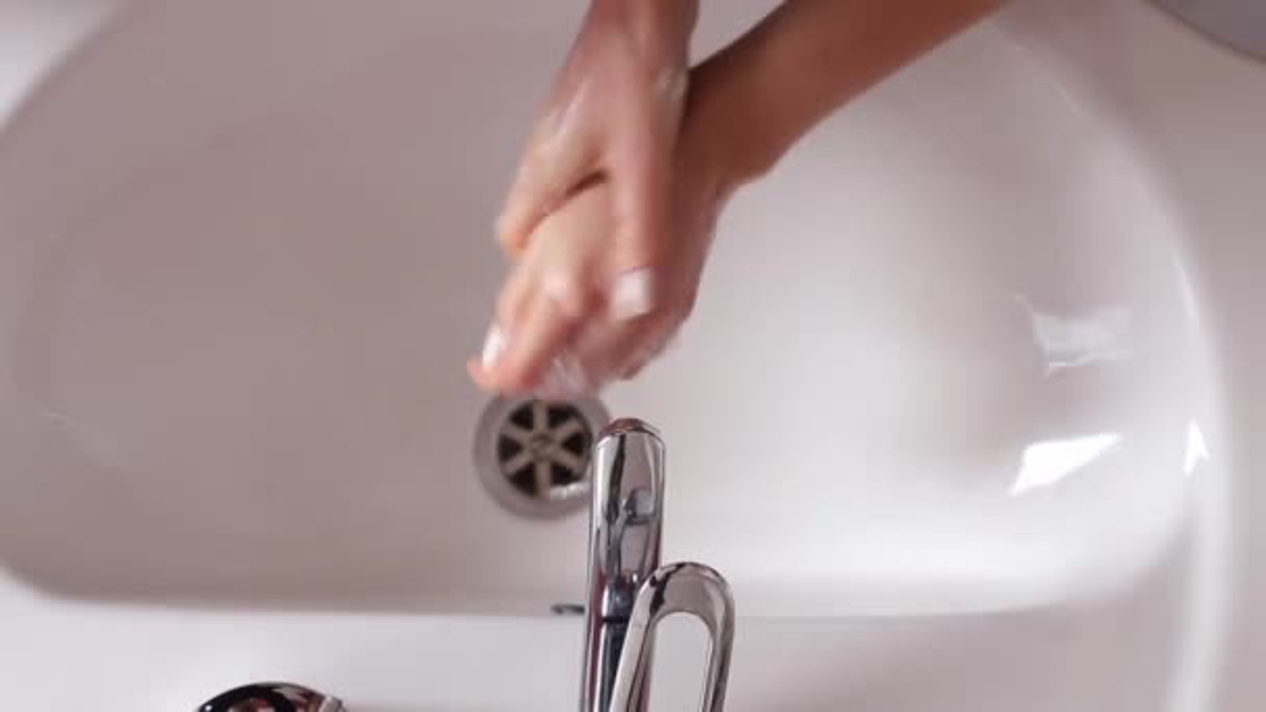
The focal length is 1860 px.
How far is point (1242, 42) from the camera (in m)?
0.726
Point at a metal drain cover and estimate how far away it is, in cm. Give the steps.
Position in the image: (538, 452)
Endpoints: (486, 486), (604, 411)
Span in the image = sqrt((604 - 486)^2 + (486 - 411)^2) = 140 px
Physical span: about 6.5 cm
Distance = focal length * physical span / span in the image = 1860 * 6.5 / 140 = 86.4 cm
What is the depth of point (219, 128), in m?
0.788
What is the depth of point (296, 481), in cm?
80.5
